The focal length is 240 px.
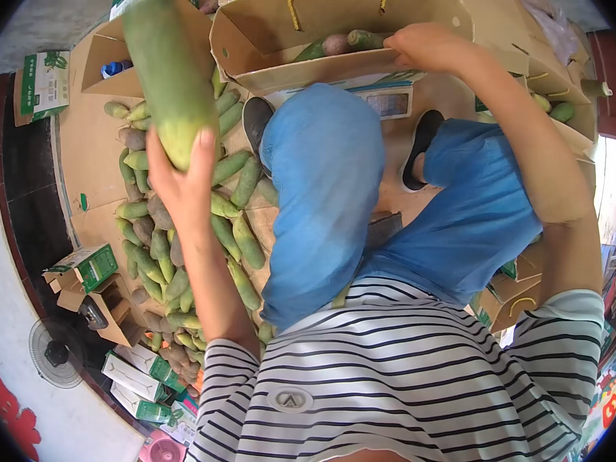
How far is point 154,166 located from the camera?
0.620ft

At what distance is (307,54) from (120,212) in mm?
874

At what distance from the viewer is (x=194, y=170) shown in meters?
0.19

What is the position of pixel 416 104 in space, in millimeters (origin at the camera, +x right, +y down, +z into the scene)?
(305, -354, 545)

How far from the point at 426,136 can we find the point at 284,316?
526 mm

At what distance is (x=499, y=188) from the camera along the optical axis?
8.70 inches

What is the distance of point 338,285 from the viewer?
0.33m

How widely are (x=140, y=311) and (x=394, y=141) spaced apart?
4.498ft

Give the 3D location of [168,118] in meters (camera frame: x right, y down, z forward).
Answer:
(-0.115, -0.093, 0.155)

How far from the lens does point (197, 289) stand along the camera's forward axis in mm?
264

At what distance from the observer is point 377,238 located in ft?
1.67

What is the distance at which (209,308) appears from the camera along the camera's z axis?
0.28 metres

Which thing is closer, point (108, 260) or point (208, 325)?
point (208, 325)

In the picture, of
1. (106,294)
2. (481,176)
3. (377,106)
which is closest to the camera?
(481,176)

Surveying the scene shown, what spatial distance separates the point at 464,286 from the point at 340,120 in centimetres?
31.9

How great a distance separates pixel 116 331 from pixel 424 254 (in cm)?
136.0

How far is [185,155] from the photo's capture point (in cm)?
18.3

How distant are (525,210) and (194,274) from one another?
1.336 feet

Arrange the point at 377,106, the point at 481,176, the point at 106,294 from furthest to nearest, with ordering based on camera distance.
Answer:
the point at 106,294 → the point at 377,106 → the point at 481,176

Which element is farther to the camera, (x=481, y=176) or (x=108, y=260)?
(x=108, y=260)

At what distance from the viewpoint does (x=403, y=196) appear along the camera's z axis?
65.5cm

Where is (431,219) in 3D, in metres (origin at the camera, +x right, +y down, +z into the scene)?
(0.199, -0.018, 0.345)
